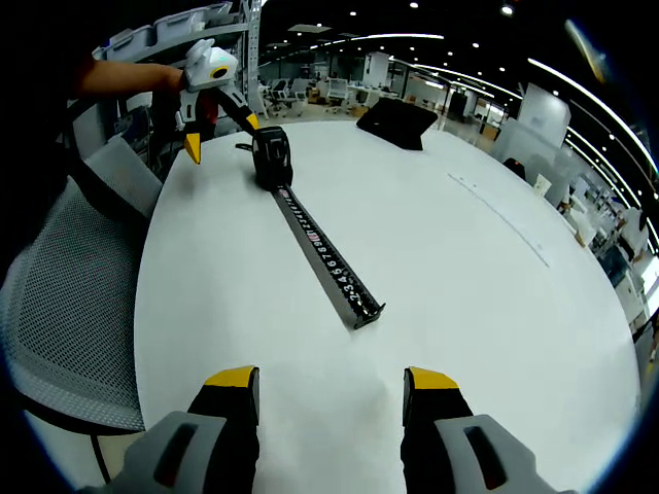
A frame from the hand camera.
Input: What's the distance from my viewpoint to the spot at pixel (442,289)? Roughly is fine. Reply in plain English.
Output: The spot at pixel (442,289) lies at roughly 20 centimeters from the camera.
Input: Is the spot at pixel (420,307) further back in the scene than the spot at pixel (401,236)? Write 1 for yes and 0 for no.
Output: 0
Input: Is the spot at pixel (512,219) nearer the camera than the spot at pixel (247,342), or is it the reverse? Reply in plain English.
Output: For the spot at pixel (512,219) versus the spot at pixel (247,342), closer to the camera is the spot at pixel (247,342).
